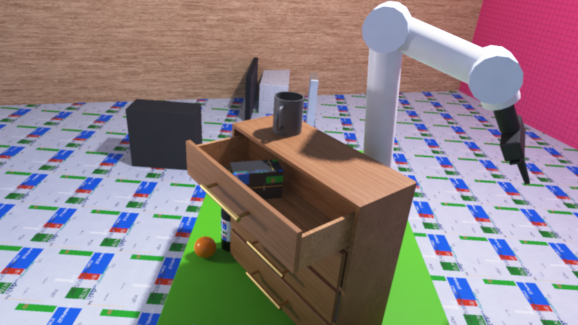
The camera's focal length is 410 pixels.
Which is at less depth: the surface at (228, 215) or the box at (260, 177)? Return JSON.
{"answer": "box at (260, 177)"}

Distance of the mug at (288, 113) from the lens in feet? Return JSON.
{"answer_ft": 3.3}

So how far away from us is the surface at (241, 260) in this picture in feet? Return JSON.
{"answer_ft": 4.0}

Which one is more in the foreground, the surface at (209, 229) or the surface at (176, 106)? Return JSON.
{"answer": "surface at (209, 229)"}

Depth reading at the surface at (266, 284) in feet? Return JSON.
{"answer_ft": 3.7}

Determine the distance from the box at (260, 177) to the mug at (288, 113). (Unit: feet) Return JSON.
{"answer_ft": 0.6}

how far away is the surface at (266, 284) from the surface at (518, 249)
(Unit: feet) Return JSON.
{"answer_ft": 6.2}

